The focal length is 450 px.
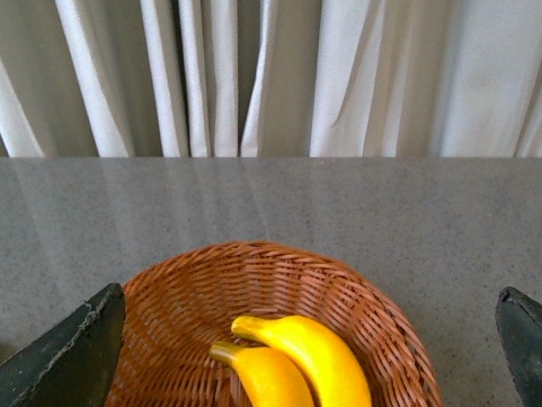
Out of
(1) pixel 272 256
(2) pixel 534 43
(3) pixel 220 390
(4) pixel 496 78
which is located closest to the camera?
(3) pixel 220 390

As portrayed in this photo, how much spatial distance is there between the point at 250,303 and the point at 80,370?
319mm

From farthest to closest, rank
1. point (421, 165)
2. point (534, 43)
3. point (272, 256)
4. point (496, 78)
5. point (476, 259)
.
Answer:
1. point (421, 165)
2. point (496, 78)
3. point (534, 43)
4. point (476, 259)
5. point (272, 256)

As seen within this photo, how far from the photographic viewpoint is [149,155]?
709 millimetres

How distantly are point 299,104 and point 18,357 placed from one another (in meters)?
0.587

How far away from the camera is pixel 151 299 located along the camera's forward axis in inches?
14.11

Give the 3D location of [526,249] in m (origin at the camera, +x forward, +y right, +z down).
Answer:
(0.474, 0.273, 0.049)

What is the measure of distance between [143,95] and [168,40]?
0.352 ft

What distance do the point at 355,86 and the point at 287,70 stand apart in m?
0.094

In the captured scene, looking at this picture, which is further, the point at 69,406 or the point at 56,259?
the point at 56,259

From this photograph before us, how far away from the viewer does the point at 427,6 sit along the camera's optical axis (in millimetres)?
527

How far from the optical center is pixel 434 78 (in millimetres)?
597

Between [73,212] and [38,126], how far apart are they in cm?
19.5

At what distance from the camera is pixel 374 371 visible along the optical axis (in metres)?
0.319

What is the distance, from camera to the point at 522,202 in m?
0.550

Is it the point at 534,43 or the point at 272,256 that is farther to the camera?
the point at 534,43

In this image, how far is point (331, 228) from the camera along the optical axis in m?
0.514

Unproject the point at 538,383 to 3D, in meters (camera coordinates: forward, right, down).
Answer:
(0.086, 0.051, 0.035)

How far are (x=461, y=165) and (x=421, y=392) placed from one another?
0.436 m

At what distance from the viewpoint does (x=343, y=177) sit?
2.000 feet

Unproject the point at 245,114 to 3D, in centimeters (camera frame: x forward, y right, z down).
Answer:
(64.5, -3.7, -12.8)

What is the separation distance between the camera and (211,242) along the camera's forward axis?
49.6 cm

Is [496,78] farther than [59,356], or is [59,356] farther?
[496,78]
